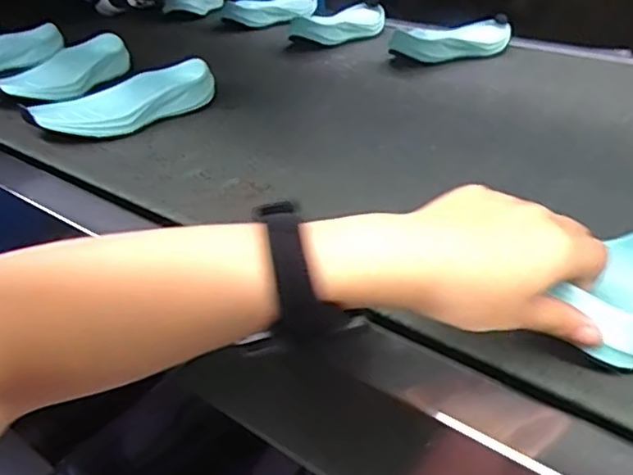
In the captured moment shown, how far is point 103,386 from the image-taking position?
29.2 cm

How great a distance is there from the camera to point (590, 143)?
0.639m

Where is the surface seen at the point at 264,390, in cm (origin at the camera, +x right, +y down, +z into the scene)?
(-7.1, 20.8, 88.7)

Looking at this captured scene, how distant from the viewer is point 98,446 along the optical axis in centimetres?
88.9

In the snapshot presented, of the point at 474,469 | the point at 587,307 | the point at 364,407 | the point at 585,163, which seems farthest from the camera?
the point at 364,407

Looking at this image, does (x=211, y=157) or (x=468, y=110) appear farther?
(x=468, y=110)

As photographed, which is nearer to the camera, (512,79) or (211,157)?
(211,157)

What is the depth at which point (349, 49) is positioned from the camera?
3.196 ft

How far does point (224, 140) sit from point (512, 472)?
17.98 inches

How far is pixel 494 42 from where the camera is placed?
0.944 metres

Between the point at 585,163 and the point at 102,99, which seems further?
the point at 102,99

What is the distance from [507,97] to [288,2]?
0.531 metres

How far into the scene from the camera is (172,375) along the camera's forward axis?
0.877m

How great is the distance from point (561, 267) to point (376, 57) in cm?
66.9

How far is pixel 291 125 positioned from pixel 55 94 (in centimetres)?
32.4

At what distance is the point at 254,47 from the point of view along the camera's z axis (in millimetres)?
1009

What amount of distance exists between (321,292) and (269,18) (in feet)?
2.873

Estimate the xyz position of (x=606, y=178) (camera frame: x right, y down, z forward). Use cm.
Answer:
(25.6, -5.2, 57.7)

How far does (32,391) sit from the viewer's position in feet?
0.893

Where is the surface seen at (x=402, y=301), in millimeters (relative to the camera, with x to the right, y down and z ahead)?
(39, 29, 297)

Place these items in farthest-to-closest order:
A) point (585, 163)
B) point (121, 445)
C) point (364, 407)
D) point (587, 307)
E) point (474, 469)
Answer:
point (121, 445) → point (364, 407) → point (474, 469) → point (585, 163) → point (587, 307)

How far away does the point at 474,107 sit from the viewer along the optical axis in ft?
2.447

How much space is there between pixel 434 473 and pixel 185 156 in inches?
16.92
